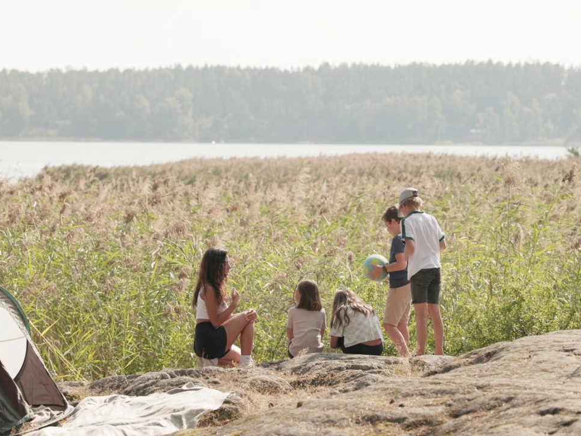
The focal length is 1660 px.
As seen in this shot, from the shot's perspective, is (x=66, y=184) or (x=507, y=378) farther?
(x=66, y=184)

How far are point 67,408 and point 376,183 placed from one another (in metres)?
26.1

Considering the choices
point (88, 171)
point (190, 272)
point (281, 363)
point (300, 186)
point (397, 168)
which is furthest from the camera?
point (397, 168)

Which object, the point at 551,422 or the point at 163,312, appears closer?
the point at 551,422

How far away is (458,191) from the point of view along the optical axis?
28.3 meters

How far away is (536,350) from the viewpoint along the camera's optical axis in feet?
34.1

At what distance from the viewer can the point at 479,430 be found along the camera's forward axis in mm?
7343

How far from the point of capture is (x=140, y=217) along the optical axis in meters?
22.1

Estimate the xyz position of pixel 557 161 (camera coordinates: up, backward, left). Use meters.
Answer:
(1.93, -57.26, -9.23)

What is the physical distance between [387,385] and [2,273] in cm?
790

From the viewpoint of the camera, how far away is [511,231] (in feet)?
64.6

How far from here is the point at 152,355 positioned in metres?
16.3

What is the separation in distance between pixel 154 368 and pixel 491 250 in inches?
177

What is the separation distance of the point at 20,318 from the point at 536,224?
7.29 metres

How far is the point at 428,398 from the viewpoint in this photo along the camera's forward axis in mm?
8786

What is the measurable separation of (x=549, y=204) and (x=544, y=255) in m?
2.55

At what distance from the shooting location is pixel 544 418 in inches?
284

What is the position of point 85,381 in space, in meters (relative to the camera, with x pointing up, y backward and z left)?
(-1.39, -14.15, 1.74)

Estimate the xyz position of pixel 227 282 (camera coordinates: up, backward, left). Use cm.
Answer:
(-68, -1751, 67)

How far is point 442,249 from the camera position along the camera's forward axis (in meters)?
14.6

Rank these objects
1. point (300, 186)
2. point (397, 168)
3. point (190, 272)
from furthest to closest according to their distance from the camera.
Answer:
point (397, 168) → point (300, 186) → point (190, 272)

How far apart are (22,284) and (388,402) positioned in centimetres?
864

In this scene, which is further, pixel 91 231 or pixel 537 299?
pixel 91 231
